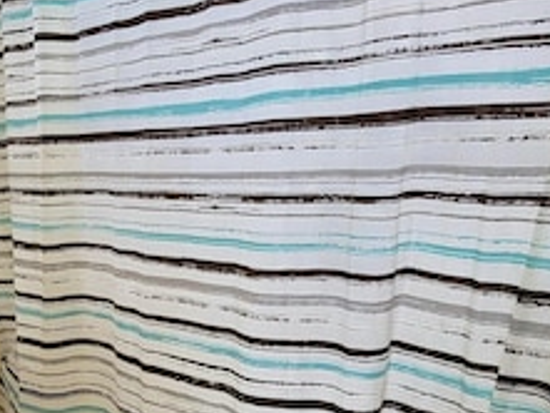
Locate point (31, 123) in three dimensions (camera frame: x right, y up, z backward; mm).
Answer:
(-570, 203, -1364)

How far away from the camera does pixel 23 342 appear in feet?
4.63

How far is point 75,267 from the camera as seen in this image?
4.41 ft

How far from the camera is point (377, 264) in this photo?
1.04 m

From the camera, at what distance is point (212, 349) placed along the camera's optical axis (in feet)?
3.83

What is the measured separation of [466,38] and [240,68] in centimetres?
35

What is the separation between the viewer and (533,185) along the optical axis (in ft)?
3.12

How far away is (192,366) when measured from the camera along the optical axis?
1192mm

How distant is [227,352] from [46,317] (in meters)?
0.52

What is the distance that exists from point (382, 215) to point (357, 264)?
0.09 m

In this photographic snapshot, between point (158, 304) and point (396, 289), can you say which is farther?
point (158, 304)

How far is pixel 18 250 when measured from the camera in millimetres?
1397

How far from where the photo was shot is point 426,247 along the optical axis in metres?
1.01

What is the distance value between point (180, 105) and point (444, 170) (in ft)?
1.57

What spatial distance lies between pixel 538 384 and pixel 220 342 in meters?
0.49

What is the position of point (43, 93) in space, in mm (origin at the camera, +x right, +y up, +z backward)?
(-530, 266, -1349)

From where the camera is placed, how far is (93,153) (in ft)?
4.29

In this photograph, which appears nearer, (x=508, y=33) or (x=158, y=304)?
(x=508, y=33)

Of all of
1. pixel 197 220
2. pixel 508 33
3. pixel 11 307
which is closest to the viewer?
pixel 508 33

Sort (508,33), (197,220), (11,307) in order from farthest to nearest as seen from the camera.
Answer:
1. (11,307)
2. (197,220)
3. (508,33)

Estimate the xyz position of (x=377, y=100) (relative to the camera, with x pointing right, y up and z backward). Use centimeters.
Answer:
(13, 15, -104)

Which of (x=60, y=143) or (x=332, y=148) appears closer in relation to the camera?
(x=332, y=148)

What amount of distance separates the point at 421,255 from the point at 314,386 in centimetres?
28
